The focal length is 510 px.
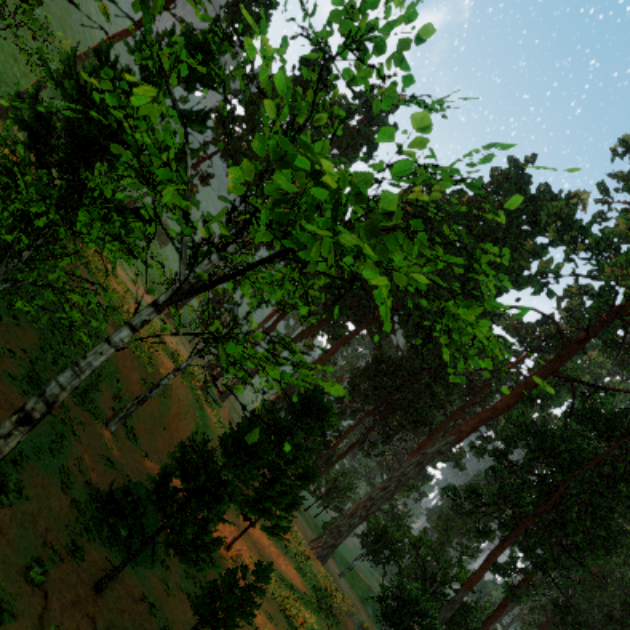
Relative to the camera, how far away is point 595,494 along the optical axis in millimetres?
39657

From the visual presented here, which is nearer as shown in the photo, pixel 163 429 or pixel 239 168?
pixel 239 168

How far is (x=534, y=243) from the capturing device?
49.5 m

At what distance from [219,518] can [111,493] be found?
3.12 metres

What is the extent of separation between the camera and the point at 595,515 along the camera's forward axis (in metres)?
37.3

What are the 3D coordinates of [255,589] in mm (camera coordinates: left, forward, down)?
(1747, 13825, 7836)

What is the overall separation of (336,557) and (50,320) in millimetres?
41258

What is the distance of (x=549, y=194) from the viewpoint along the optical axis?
50.9 metres

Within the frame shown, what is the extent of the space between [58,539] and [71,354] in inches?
458

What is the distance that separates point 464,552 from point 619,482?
12029 millimetres

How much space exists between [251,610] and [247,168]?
1250 cm

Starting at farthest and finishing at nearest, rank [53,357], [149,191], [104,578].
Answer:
[53,357] → [104,578] → [149,191]

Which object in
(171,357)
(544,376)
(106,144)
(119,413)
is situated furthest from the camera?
(544,376)

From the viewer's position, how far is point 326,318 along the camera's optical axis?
161 feet

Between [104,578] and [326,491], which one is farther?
[326,491]

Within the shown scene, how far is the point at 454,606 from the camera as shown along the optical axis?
34032 mm

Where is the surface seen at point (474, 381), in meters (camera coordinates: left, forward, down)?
(-18.81, 64.61, 8.43)

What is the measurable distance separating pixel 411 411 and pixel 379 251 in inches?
1678

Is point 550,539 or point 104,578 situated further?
point 550,539

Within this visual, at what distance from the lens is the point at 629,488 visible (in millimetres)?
35578

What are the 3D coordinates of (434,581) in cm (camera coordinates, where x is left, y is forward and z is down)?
(-909, 3982, 2099)

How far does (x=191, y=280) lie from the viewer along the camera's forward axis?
423 inches

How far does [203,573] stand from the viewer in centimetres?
1973
